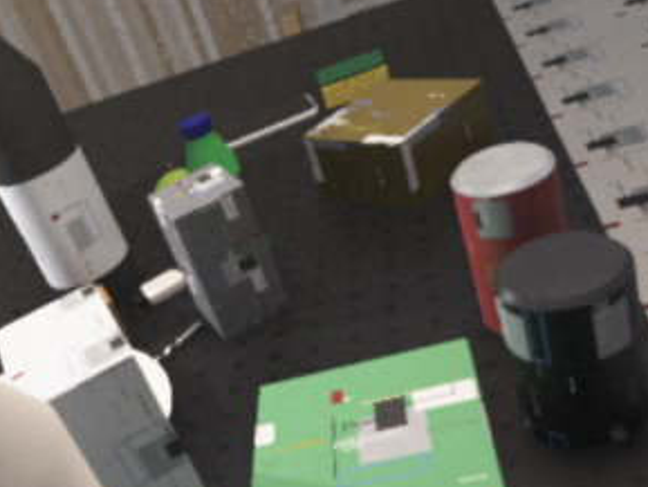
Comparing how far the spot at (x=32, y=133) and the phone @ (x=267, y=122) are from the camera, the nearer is the spot at (x=32, y=133).
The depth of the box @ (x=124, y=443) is 42.6 centimeters.
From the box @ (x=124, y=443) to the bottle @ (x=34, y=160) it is 41.2 centimeters.
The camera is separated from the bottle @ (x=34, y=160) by 76.2 centimeters.
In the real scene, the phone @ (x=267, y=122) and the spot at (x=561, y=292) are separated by 72.4 centimeters, point to point.
